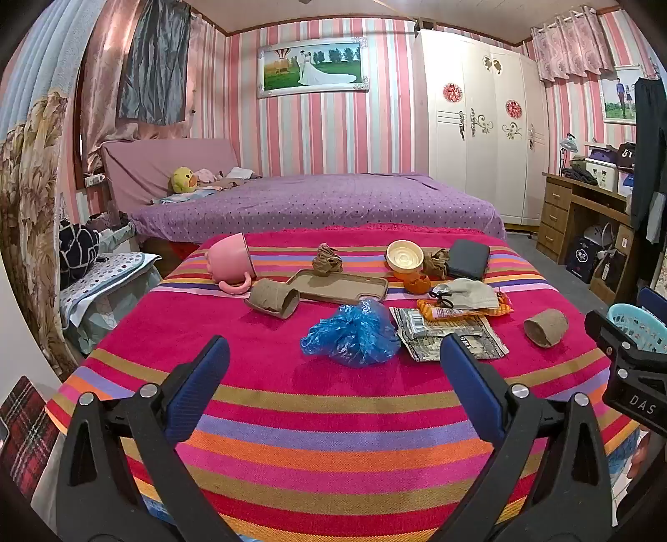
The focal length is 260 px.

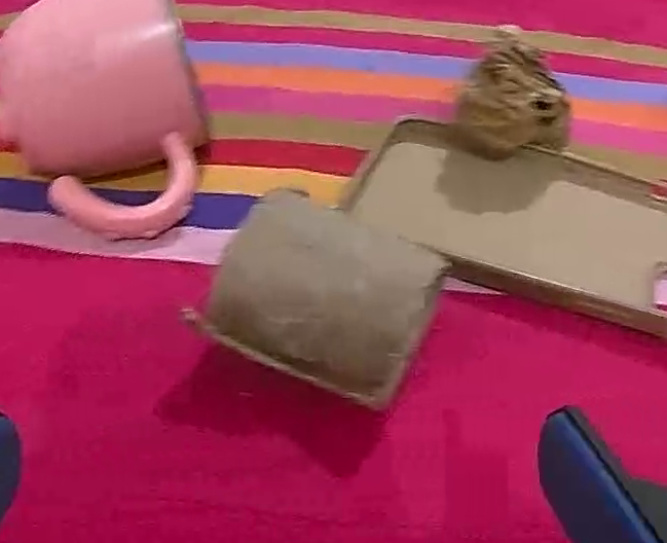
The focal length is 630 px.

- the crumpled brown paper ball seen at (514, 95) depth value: 22 cm
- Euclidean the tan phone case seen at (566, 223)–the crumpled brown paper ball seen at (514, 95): 5 cm
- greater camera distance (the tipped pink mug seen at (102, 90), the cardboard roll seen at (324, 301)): the tipped pink mug
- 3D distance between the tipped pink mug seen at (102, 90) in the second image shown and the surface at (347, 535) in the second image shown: 16 cm
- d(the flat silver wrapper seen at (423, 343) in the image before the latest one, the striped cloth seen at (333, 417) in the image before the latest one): 12 cm
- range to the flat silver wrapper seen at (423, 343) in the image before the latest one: 25 cm
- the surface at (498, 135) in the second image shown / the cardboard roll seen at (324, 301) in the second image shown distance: 11 cm
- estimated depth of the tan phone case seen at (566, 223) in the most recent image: 22 cm
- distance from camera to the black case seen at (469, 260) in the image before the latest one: 42 cm
